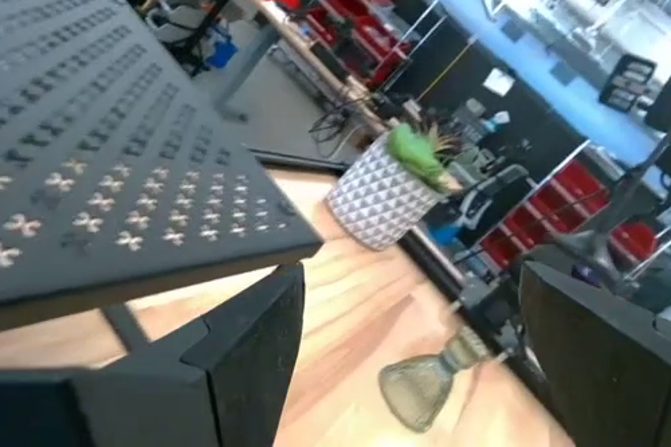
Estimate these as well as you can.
tip-to-mid-table black holder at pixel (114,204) offset ... 8.9cm left, 1.2cm up, 2.6cm forward
